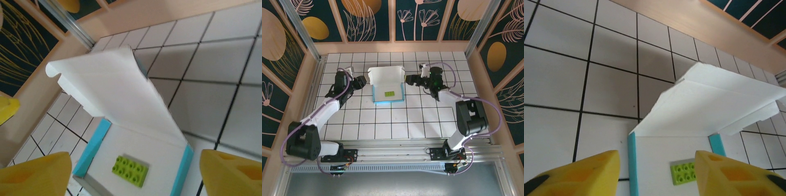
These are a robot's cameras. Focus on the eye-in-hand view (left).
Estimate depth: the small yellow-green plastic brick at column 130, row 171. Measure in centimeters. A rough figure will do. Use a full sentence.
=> The depth of the small yellow-green plastic brick at column 130, row 171 is 26 cm.
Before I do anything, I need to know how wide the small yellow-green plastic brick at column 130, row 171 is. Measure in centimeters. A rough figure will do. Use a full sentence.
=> The width across the small yellow-green plastic brick at column 130, row 171 works out to 3 cm.
